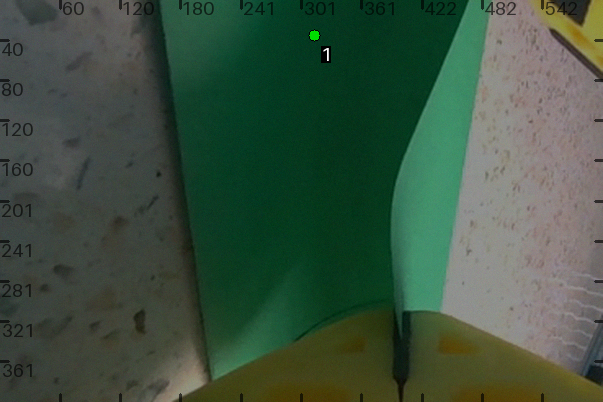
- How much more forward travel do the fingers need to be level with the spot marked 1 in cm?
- 3.1cm
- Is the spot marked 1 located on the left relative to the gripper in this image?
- Yes
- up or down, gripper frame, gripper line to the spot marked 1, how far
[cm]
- 3.7cm up
